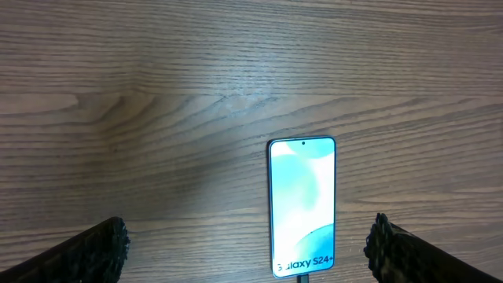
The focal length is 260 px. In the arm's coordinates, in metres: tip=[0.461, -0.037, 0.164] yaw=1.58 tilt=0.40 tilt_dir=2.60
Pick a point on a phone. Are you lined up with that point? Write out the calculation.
Phone: at (301, 156)
Where the gripper would land: (214, 156)
Error right in the picture ~ 0.090 m
Error up in the picture ~ -0.002 m
Picture right, in the arm's axes = (cos(yaw), sin(yaw)) = (cos(1.58), sin(1.58)) = (-0.009, 1.000)
Picture up, in the arm's axes = (-sin(yaw), cos(yaw)) = (-1.000, -0.009)
Move = error right * picture right + error up * picture up = 0.090 * (-0.009, 1.000) + (-0.002) * (-1.000, -0.009) = (0.001, 0.090) m
Goal = tip + move = (0.461, -0.037) + (0.001, 0.090) = (0.462, 0.053) m
Length of the move = sqrt(0.001**2 + 0.090**2) = 0.090 m
Lined up (within 0.02 m)? 0.090 >= 0.02, so no
